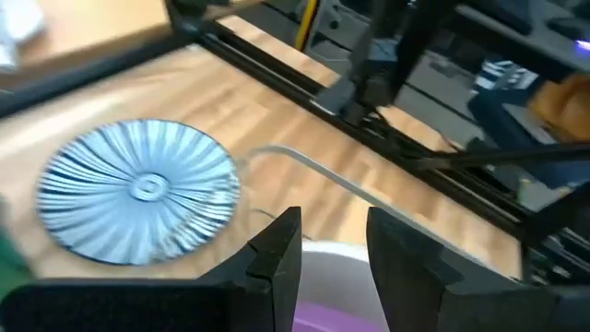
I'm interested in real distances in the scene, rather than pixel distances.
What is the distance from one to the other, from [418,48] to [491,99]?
0.81m

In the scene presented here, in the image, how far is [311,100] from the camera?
23.20 inches

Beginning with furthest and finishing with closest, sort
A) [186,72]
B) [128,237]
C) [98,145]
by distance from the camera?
1. [186,72]
2. [98,145]
3. [128,237]

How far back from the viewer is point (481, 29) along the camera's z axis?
0.71 m

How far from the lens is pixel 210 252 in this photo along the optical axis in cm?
35.5

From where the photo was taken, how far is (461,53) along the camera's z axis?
117.60 inches

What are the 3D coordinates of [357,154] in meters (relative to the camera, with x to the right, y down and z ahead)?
(0.111, -0.026, 0.556)

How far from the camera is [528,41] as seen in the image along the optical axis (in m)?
0.71

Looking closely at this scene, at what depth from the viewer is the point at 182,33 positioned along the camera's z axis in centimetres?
38.5

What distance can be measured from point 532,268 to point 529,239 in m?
0.05

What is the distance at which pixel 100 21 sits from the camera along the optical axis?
0.58 m

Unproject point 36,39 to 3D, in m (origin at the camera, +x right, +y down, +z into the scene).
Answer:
(-0.439, -0.218, 0.497)

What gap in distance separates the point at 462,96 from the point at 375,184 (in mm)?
2623

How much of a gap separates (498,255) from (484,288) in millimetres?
552

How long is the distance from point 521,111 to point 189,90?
4.661 ft

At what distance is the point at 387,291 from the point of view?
0.270 ft

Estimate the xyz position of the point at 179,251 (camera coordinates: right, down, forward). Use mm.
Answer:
(-137, 95, 343)

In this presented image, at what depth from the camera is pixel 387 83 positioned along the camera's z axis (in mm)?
482

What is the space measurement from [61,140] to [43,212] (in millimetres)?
113

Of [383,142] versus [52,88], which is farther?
[383,142]

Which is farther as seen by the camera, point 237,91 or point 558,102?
point 558,102

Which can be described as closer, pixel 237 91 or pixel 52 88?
pixel 52 88

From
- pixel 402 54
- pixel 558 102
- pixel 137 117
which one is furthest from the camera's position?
pixel 558 102
